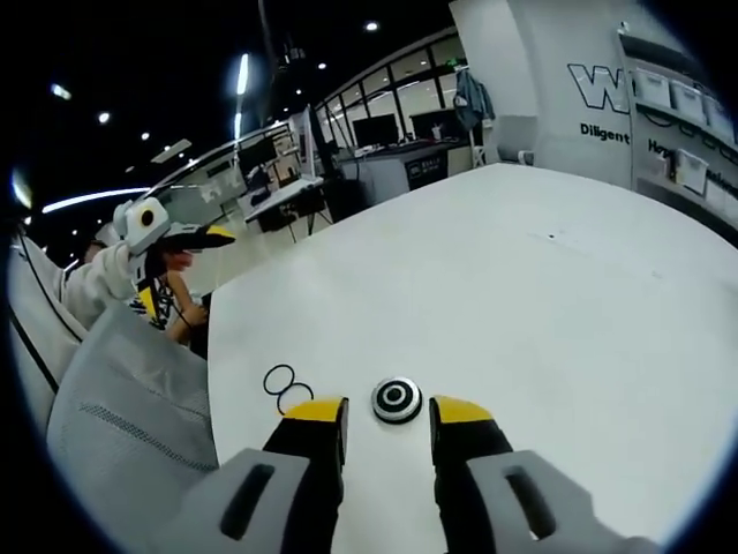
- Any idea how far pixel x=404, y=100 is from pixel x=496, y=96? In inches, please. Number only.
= 88.1
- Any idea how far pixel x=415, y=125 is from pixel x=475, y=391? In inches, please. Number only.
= 142.9
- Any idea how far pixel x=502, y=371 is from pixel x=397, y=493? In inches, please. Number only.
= 5.6
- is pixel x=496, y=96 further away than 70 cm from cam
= Yes.
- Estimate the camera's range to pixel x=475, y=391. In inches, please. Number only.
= 7.5
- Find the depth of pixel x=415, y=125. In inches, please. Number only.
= 115.4
